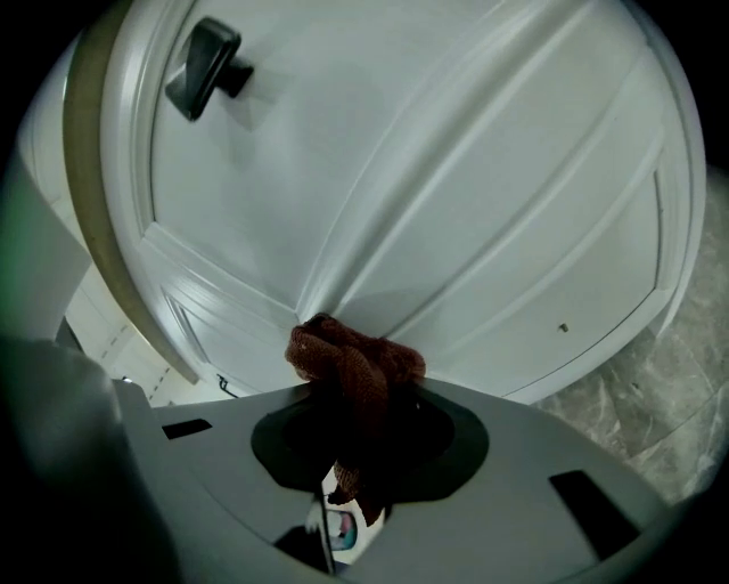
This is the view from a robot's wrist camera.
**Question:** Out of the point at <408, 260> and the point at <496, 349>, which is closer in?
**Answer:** Should be the point at <408, 260>.

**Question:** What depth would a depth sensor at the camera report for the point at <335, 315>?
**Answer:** Roughly 8.9 centimetres from the viewpoint.

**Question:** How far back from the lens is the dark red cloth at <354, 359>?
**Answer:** I'd estimate 8.4 centimetres.

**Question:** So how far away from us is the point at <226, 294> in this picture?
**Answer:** Roughly 9.5 centimetres.

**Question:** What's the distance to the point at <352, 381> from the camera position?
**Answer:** Somewhere near 8.0 centimetres.

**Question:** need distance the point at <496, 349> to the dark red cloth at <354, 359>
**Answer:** Roughly 8.9 centimetres in a straight line.

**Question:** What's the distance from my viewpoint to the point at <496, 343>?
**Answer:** It's roughly 8.9 centimetres from the lens.

